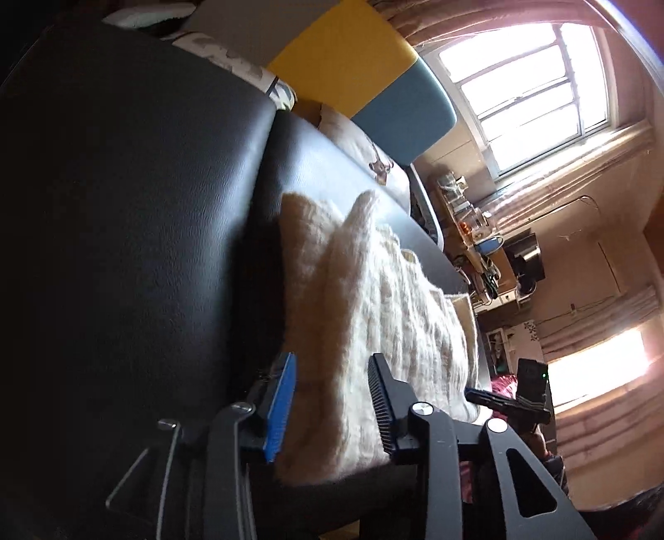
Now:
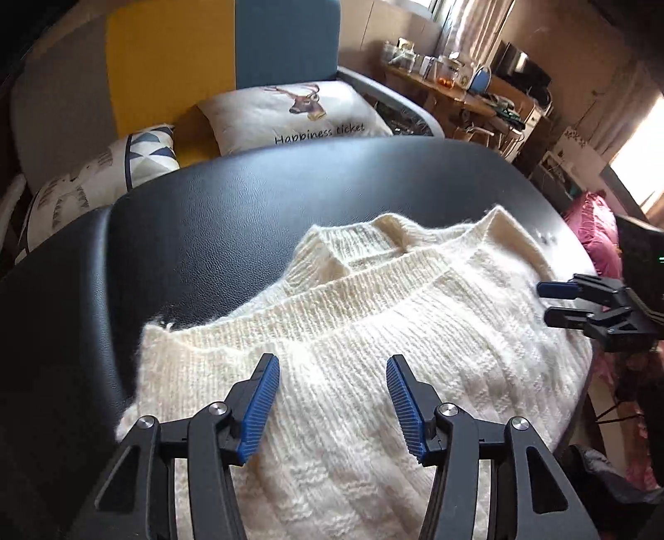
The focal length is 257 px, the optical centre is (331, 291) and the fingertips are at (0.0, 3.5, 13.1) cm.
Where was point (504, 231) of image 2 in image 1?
[463, 312]
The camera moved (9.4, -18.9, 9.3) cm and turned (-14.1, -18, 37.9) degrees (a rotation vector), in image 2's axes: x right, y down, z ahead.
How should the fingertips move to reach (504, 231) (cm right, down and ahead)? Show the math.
Same point in image 1: (463, 312)
Lens distortion: large, but it mostly cancels out here
With the camera's turn undone = (463, 312) rotated by (14.1, 18, -37.9) degrees = (551, 103)
Shift in y = 103 - 231 = -128 px
Pixels from centre = 103 - 291 = -188 px
Depth = (focal length * move down - pixels from centre * move ahead) / shift = (257 * (-18.9) - (-188) * 9.3) / (-128) = (-4857.3 - (-1748.4)) / (-128) = -3108.9 / (-128) = 24.3 cm
Right of the camera: about 20.1 cm
Down from the camera: about -7.0 cm
Offset = (right, down, depth) - fingertips = (20.1, -7.0, 24.3) - (0.0, 3.5, 13.1) = (20.1, -10.5, 11.2) cm
Between the fingers? no
